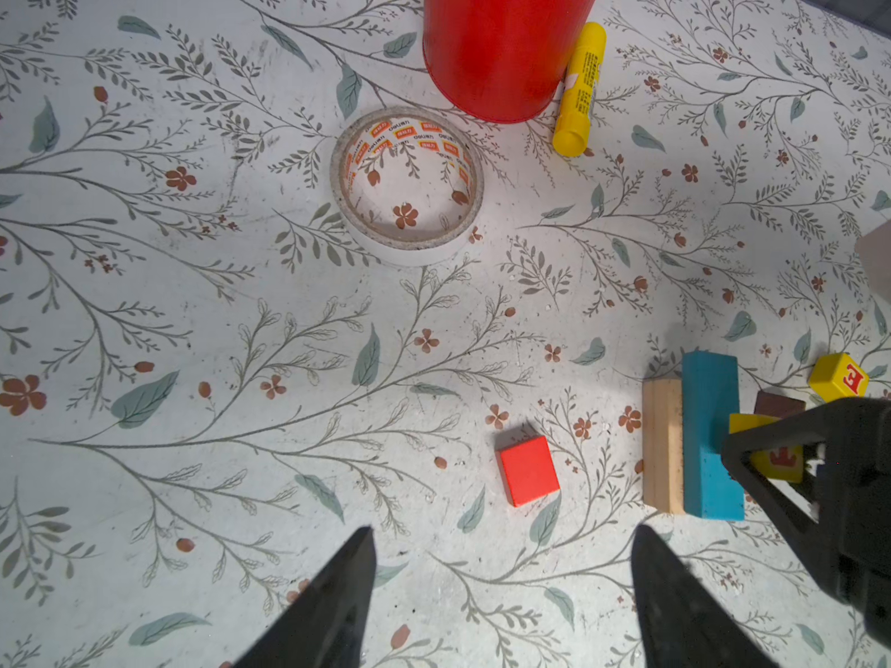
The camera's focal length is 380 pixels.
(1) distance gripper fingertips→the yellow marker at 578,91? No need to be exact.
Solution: Approximately 0.28 m
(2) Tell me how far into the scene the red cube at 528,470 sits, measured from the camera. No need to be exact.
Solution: Approximately 0.22 m
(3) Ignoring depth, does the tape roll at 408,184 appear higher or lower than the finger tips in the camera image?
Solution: Higher
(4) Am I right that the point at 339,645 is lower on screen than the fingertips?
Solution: Yes
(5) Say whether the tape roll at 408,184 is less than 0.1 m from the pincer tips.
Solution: No
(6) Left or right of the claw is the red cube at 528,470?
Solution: Right
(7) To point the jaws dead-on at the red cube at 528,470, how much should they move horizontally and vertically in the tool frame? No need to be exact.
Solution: Right: 0.02 m and down: 0.08 m
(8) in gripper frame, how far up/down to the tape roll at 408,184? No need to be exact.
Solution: Up: 0.06 m
